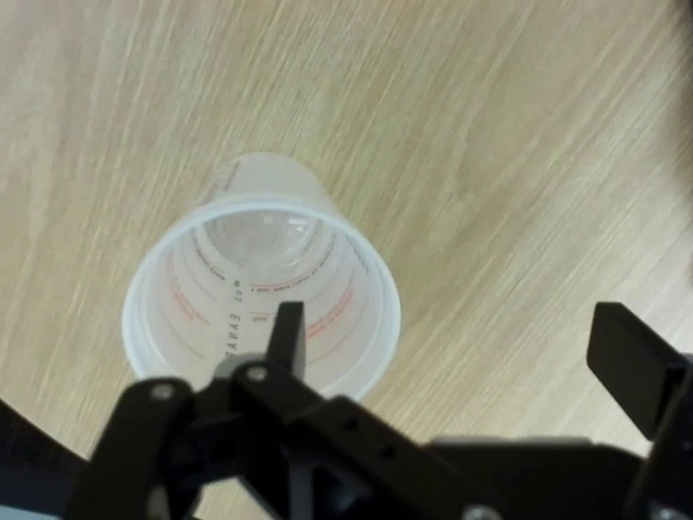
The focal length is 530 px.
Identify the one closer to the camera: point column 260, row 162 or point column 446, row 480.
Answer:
I'd say point column 446, row 480.
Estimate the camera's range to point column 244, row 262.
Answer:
Its depth is about 27.6 centimeters.
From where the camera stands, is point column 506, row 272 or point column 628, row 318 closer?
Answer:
Point column 628, row 318 is closest.
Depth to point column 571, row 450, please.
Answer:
9.4 centimeters from the camera.
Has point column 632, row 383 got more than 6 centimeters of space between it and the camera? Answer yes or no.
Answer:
Yes.
